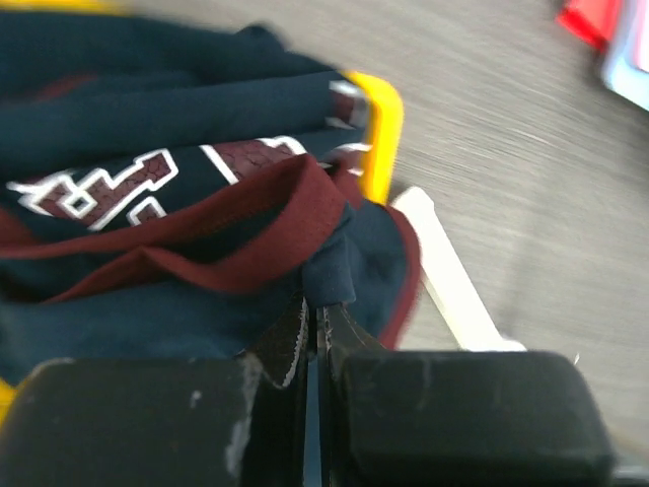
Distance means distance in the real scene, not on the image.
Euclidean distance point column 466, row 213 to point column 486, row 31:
0.142 meters.
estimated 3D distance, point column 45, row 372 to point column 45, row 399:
0.003 meters.
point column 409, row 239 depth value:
0.207 meters.
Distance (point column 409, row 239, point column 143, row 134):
0.132 meters.
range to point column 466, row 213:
0.329 meters.
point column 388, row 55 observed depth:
0.286 meters.
